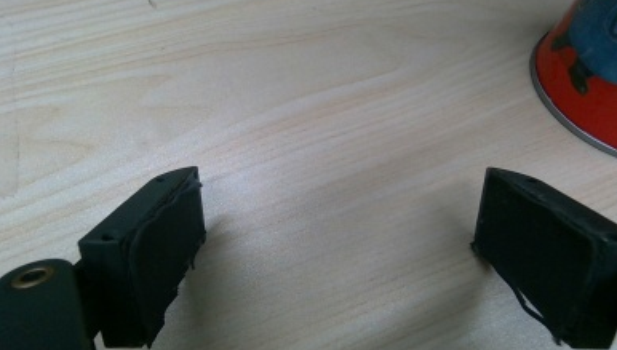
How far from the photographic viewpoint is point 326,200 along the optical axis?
110mm

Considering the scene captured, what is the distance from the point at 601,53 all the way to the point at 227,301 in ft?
0.44

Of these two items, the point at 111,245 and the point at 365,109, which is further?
the point at 365,109

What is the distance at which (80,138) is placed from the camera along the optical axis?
12.0 cm

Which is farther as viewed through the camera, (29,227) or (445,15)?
(445,15)

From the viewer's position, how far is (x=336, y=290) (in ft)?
0.32

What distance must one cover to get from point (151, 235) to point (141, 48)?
104 mm

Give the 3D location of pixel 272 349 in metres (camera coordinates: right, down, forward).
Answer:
(-0.009, 0.045, 0.091)

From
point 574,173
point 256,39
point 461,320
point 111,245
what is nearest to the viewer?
point 111,245

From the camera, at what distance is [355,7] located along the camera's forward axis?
0.15 meters

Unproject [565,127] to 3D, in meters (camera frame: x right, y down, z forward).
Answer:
(0.092, -0.017, 0.123)

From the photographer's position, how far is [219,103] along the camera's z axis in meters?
0.13

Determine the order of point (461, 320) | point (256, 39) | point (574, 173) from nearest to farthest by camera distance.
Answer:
point (461, 320) < point (574, 173) < point (256, 39)

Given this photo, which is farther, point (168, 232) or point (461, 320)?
point (461, 320)

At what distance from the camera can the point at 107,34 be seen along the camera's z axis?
0.471 feet

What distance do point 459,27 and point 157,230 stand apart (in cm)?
14.2

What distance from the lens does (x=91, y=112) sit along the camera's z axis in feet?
0.41

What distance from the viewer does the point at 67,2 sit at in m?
0.15

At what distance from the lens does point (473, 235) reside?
105 mm

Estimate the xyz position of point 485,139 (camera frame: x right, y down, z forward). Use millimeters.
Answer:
(62, -12, 120)

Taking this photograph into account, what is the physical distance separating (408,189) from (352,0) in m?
0.09

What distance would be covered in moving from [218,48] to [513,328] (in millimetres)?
139

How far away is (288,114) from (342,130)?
0.02 meters
